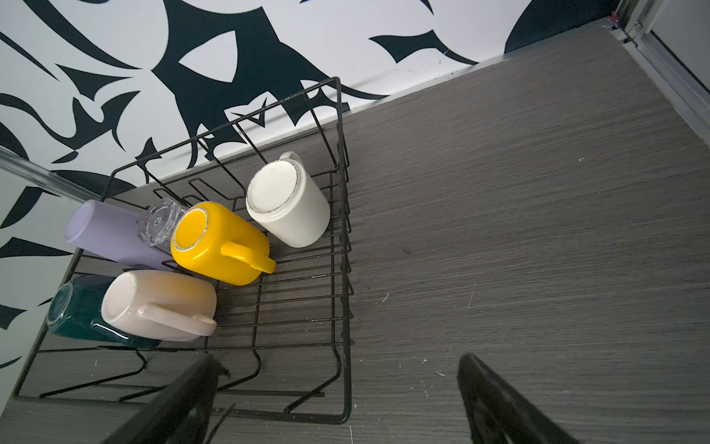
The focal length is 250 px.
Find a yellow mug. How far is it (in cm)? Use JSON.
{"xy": [218, 245], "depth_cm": 27.8}
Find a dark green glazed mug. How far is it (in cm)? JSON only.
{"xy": [75, 319], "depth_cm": 29.4}
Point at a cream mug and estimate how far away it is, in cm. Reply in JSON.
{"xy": [156, 304], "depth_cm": 28.4}
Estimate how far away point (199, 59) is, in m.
0.413
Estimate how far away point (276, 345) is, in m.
0.318
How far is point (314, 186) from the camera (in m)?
0.307
